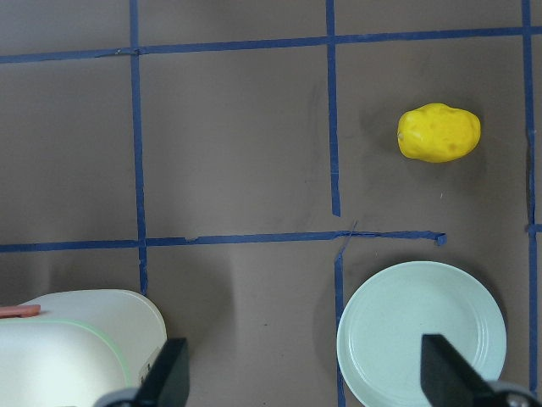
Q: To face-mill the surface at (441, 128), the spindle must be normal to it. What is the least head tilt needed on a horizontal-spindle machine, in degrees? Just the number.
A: 85
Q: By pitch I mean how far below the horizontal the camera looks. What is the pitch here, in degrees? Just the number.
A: 86
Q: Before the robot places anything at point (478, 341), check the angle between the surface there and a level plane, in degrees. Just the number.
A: 17
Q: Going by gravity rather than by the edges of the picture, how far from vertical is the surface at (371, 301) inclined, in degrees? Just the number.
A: 79
